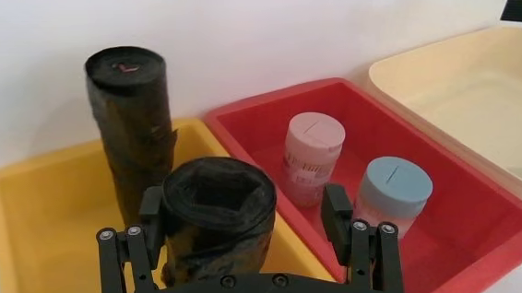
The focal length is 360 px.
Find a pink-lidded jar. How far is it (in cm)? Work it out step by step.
Location: (315, 136)
Opposite edges: (285, 153), (334, 165)
Size in the image = √((334 − 285)² + (165 − 153)²) = 50 px
True size ≈ 4.5 cm
Distance = focal length × true size ÷ size in the image = 360 × 4.5 ÷ 50 = 32.4 cm
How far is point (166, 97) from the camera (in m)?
0.23
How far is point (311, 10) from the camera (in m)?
0.35
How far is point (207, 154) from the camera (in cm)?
32.4
